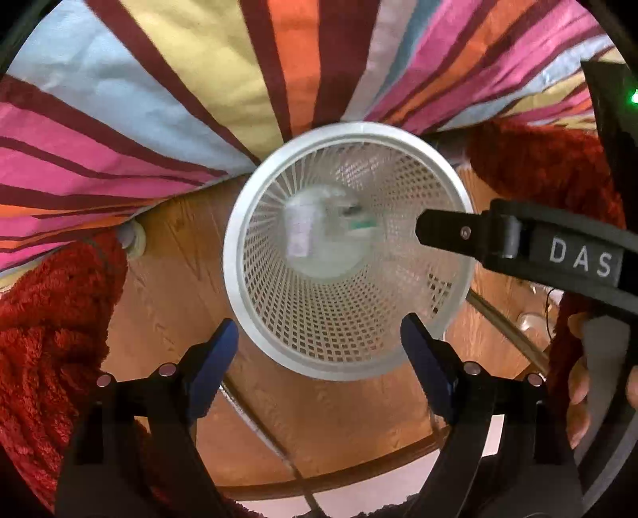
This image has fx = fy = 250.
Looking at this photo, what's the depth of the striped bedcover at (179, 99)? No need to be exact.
About 7 centimetres.
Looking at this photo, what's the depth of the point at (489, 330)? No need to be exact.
About 60 centimetres.
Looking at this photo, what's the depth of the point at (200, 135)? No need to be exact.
About 12 centimetres.
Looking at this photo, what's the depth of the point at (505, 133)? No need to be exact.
About 21 centimetres.
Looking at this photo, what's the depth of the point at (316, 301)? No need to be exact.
About 35 centimetres.
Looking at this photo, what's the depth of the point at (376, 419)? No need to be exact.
About 62 centimetres.
